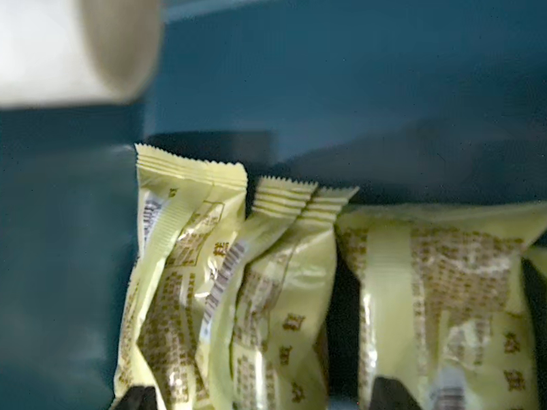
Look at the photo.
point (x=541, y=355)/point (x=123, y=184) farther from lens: point (x=123, y=184)
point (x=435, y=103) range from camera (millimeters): 128
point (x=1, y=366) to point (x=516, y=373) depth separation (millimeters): 23
